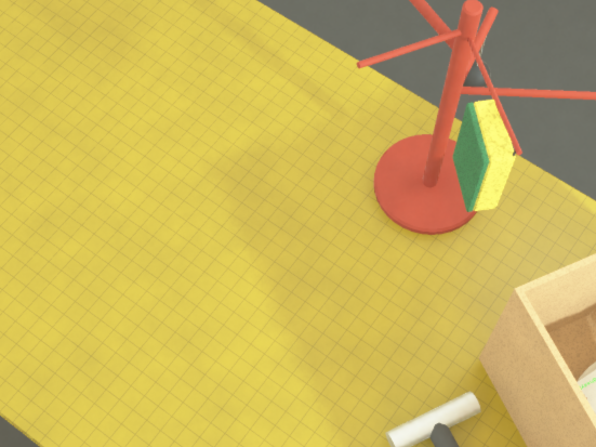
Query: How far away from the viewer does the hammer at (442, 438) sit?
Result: 1128 millimeters
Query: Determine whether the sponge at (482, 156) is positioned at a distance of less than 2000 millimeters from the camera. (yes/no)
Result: yes
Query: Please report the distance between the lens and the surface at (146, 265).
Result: 1250 millimeters
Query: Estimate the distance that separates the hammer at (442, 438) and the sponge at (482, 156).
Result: 376 millimeters
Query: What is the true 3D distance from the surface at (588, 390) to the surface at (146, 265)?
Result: 550 millimeters
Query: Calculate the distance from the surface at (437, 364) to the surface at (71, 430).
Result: 438 millimeters
